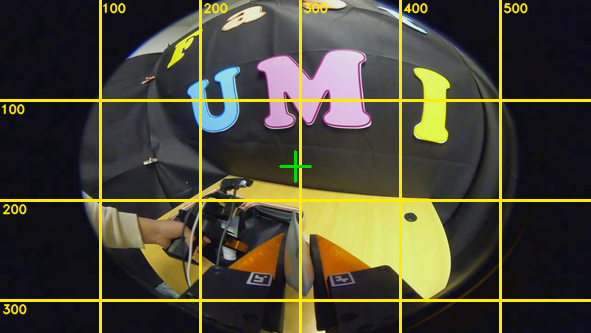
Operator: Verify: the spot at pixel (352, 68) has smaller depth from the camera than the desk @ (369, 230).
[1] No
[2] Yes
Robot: [2] Yes
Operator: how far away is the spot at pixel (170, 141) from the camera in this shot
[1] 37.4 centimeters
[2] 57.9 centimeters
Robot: [2] 57.9 centimeters
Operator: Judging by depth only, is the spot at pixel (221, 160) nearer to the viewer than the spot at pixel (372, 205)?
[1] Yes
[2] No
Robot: [2] No
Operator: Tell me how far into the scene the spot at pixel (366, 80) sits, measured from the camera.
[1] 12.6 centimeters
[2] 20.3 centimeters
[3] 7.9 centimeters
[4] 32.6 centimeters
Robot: [4] 32.6 centimeters
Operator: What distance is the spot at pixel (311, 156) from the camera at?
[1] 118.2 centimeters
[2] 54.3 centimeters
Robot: [2] 54.3 centimeters
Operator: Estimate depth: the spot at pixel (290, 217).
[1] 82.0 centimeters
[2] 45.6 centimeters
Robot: [2] 45.6 centimeters
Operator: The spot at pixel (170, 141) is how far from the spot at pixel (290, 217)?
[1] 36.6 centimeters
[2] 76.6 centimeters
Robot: [2] 76.6 centimeters
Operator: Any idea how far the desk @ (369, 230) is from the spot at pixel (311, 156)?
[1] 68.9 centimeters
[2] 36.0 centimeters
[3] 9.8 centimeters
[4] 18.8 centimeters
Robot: [2] 36.0 centimeters
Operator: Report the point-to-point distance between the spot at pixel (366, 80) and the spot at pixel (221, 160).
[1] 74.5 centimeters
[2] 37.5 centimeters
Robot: [1] 74.5 centimeters
